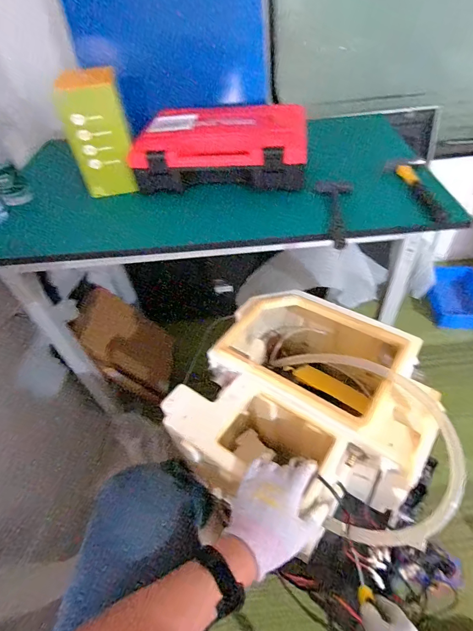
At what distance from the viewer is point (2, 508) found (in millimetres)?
699

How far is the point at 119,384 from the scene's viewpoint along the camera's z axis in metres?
1.14

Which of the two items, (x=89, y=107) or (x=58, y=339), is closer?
(x=89, y=107)

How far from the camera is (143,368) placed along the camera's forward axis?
3.970 feet

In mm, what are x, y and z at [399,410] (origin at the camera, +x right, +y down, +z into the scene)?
(259, 151, 546)

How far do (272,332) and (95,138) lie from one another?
57.5cm

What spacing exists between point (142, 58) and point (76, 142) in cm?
40.5

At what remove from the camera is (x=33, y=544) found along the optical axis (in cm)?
71.4

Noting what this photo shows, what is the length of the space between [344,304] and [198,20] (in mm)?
1008

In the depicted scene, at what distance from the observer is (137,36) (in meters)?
0.91

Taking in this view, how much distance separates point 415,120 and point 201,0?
30.47 inches

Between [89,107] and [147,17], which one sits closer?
[89,107]

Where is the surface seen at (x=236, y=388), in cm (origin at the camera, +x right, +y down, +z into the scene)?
(0.2, 12.4, 60.1)

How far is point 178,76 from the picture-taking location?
1.00 m

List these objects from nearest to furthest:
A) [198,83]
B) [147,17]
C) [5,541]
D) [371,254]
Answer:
1. [5,541]
2. [147,17]
3. [198,83]
4. [371,254]

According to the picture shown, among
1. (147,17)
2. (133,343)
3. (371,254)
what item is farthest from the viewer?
(371,254)

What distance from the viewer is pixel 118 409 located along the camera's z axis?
113.1cm

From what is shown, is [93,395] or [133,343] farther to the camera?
[133,343]

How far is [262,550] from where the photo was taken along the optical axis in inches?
16.17

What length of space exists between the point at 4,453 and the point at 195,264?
0.88 m

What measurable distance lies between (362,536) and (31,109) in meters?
1.35

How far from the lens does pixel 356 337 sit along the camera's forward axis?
2.454ft

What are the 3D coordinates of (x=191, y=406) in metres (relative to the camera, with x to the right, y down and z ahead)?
(-0.073, 0.152, 0.594)
